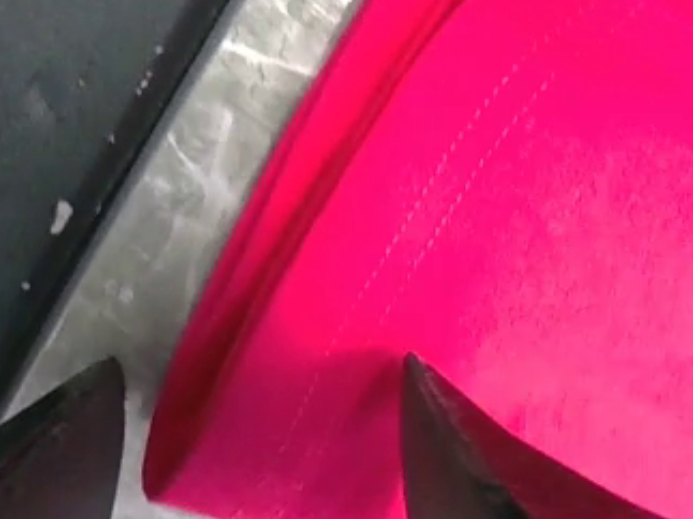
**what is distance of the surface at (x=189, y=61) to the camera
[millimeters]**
133 mm

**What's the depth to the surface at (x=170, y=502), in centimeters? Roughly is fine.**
15 cm

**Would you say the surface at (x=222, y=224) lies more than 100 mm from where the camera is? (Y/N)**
Y

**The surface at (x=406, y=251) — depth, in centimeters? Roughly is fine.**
15 cm

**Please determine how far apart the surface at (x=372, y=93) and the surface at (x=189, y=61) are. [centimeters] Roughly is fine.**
3 cm

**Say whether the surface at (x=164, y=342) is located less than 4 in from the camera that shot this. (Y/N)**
N

